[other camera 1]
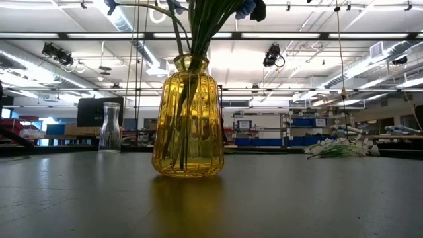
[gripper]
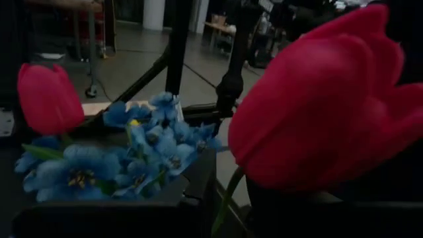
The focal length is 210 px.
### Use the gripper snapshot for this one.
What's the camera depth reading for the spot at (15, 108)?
0.47 m

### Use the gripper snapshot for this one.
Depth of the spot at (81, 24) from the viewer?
3.01 m

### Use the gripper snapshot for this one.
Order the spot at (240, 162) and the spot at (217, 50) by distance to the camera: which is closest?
the spot at (240, 162)

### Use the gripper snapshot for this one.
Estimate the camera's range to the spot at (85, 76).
3.04 m

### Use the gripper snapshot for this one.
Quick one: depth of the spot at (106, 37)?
4.23 m

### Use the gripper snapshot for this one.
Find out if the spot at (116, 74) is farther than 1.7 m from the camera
yep

